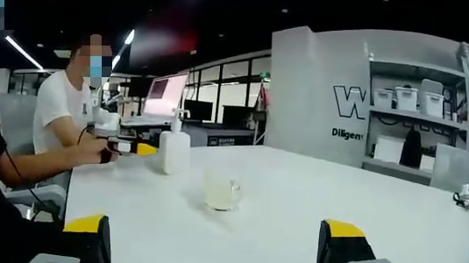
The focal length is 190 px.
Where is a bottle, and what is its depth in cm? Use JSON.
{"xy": [174, 151], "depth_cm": 53.3}
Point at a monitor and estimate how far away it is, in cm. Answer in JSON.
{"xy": [200, 109], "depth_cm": 328.6}
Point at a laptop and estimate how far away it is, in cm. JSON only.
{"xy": [166, 89], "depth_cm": 89.4}
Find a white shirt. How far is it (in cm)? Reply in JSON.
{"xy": [60, 100], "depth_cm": 57.9}
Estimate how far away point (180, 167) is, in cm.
54.4
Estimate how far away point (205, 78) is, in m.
4.668
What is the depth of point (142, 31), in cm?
90.2
